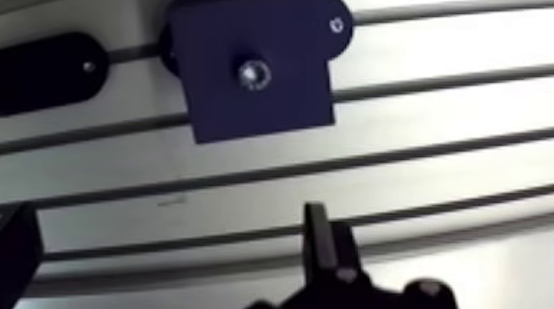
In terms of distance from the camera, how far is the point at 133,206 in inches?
15.34

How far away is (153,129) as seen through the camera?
1.189 feet

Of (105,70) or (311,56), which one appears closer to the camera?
(311,56)

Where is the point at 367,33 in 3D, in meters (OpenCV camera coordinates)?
(0.056, -0.076, 0.335)

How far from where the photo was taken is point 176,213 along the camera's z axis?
39.2 centimetres

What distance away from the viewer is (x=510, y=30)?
0.335 meters

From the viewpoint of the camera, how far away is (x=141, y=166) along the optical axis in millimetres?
374

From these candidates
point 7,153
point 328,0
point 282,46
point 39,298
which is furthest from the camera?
point 39,298

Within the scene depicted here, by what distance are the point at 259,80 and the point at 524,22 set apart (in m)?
0.192

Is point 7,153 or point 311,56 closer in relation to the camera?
point 311,56

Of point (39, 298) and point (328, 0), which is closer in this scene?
point (328, 0)

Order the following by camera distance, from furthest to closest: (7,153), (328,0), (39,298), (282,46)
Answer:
(39,298), (7,153), (328,0), (282,46)

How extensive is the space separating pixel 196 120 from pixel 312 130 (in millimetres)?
106

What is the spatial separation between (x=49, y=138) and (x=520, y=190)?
0.356 metres

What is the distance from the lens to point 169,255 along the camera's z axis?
41.3 centimetres

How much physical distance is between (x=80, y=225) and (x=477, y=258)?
0.310 m

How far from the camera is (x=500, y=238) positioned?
1.326 ft

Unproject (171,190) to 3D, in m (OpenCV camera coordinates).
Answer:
(-0.075, 0.026, 0.386)

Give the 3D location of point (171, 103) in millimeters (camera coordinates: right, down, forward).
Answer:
(-69, -33, 353)

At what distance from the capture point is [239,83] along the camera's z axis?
10.76 inches

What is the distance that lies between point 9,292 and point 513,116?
337 millimetres

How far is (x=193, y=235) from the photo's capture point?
0.402m

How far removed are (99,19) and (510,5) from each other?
26.7 cm
